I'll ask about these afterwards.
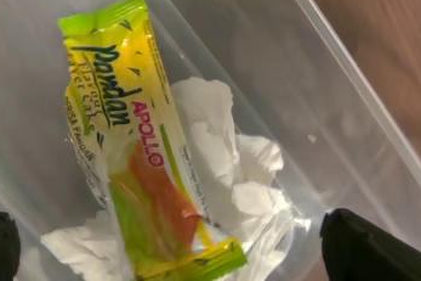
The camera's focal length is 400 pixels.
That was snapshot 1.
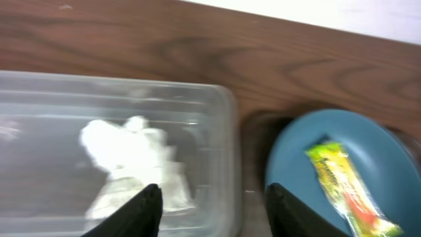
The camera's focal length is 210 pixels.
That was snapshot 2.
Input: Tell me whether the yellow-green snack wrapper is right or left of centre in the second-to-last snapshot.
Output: Left.
